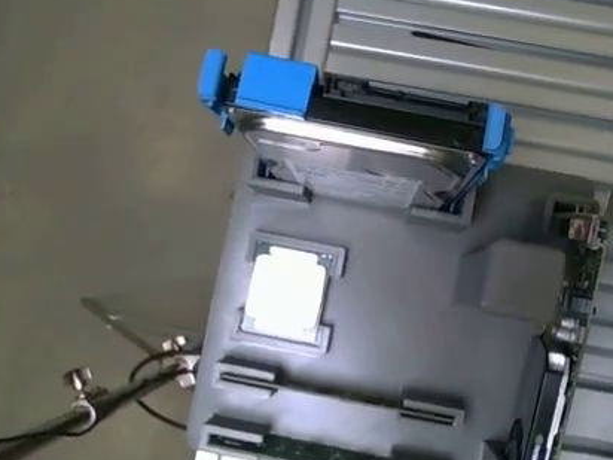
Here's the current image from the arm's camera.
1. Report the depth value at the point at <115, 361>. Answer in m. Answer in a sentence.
The estimated depth of the point at <115, 361> from the camera is 1.254 m.
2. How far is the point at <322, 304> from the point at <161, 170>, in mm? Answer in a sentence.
The actual distance between the point at <322, 304> and the point at <161, 170> is close to 1003 mm.
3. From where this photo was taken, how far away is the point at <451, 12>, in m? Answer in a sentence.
The range from the camera to the point at <451, 12> is 0.374 m.
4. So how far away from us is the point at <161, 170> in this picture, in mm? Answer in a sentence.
The point at <161, 170> is at a depth of 1284 mm.
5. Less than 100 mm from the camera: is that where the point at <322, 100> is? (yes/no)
No.
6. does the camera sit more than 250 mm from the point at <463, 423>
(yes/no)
Yes.
